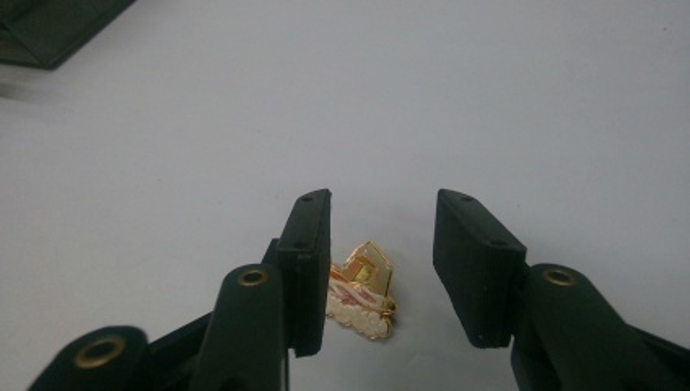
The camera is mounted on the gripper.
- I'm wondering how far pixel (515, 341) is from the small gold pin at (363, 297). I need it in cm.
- 6.5cm
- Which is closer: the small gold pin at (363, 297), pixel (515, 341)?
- pixel (515, 341)
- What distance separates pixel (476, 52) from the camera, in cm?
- 21.0cm
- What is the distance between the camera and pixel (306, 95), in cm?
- 20.8cm
